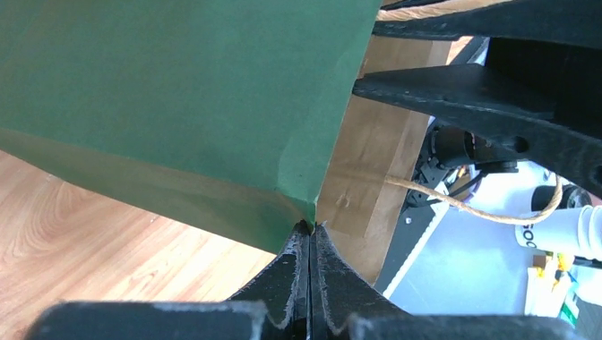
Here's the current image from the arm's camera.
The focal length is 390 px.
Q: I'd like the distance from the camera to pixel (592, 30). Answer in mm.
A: around 126mm
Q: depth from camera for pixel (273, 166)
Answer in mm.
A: around 122mm
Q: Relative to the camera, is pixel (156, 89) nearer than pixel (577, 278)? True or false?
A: true
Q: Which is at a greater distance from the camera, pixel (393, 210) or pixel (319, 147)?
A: pixel (393, 210)
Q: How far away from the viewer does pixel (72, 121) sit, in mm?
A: around 162mm
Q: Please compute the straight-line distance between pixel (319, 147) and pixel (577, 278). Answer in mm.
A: around 881mm
